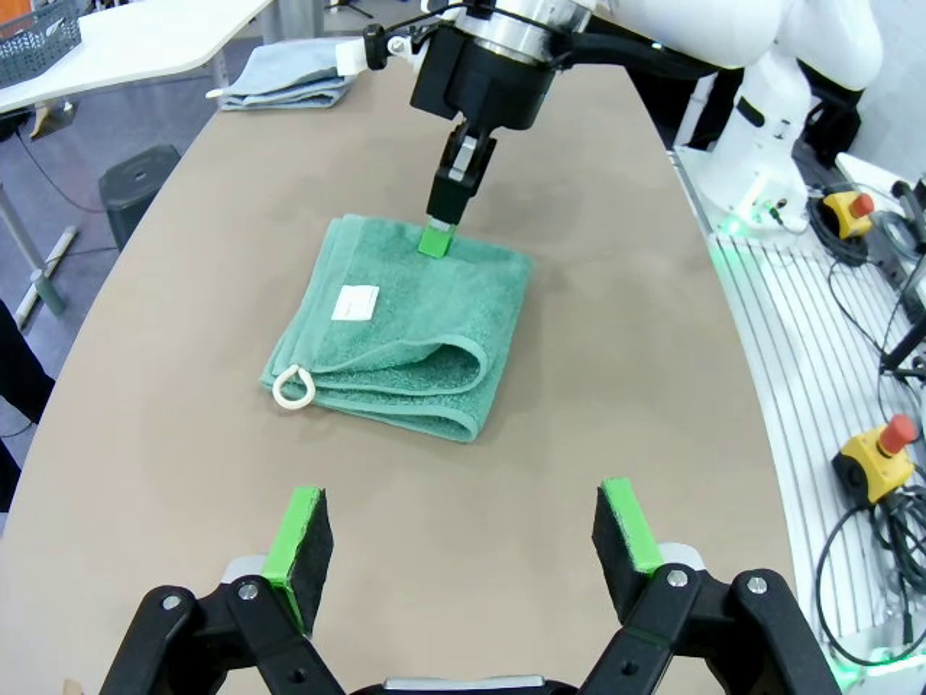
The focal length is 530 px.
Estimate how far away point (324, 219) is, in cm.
47.9
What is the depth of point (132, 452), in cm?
32.8
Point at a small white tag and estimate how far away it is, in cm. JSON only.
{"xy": [355, 304], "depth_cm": 39.1}
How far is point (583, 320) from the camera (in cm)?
42.8
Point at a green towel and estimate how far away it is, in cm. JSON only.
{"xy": [420, 368], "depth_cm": 37.1}
